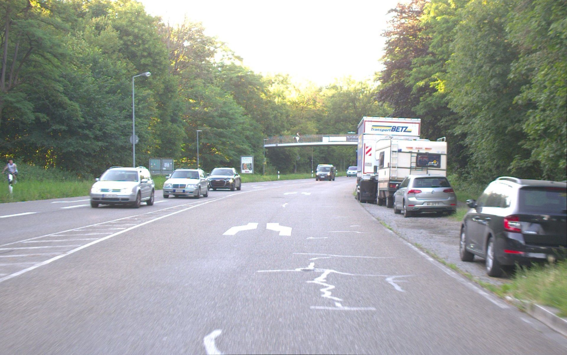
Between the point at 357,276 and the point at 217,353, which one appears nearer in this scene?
the point at 217,353

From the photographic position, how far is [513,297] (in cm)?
1214

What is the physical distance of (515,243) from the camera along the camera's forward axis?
1400 cm

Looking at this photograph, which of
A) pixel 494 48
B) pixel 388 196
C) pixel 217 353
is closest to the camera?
pixel 217 353

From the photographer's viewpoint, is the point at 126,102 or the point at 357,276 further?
the point at 126,102

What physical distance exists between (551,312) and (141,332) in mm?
3990

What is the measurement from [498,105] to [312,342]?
3647cm

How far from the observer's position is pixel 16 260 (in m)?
16.2

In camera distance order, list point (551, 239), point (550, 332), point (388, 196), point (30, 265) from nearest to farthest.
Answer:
point (550, 332) < point (551, 239) < point (30, 265) < point (388, 196)

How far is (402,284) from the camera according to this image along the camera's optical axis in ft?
43.9

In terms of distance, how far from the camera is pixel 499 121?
41025 millimetres

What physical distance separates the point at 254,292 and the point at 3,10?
196ft

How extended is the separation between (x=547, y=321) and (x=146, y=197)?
90.2 ft

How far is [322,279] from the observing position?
1385 centimetres

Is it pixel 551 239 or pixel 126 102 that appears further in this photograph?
pixel 126 102

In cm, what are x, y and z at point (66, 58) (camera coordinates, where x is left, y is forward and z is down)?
(1335, 6269, -709)

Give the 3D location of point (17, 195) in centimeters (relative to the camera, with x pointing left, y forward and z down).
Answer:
(1052, 4035, 88)

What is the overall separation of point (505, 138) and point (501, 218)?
101 feet

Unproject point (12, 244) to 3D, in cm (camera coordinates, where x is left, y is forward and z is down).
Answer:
(515, 1938, 134)

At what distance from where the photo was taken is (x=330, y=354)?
326 inches

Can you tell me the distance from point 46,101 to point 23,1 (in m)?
6.66

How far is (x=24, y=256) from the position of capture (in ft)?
55.2

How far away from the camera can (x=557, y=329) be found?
9574 millimetres
